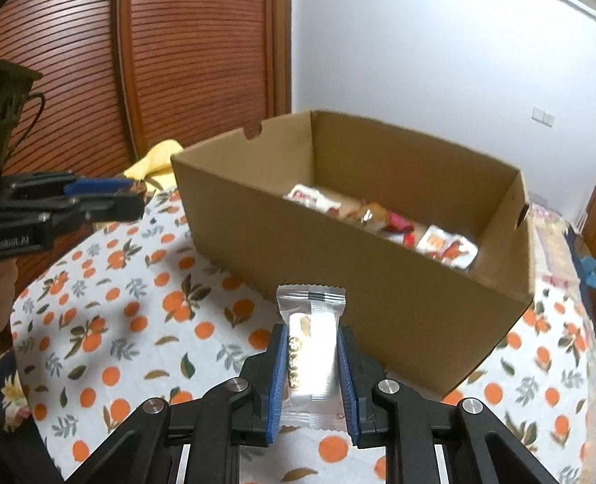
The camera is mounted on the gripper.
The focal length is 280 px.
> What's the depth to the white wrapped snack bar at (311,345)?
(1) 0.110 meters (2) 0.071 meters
(1)
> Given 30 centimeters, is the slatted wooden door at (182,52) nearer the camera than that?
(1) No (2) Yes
(1)
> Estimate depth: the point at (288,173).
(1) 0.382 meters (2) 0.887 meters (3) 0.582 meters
(1)
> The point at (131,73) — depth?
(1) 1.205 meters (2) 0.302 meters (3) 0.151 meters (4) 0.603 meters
(4)
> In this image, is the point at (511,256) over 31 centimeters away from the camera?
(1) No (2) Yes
(1)
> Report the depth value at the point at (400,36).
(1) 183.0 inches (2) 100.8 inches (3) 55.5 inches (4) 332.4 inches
(3)
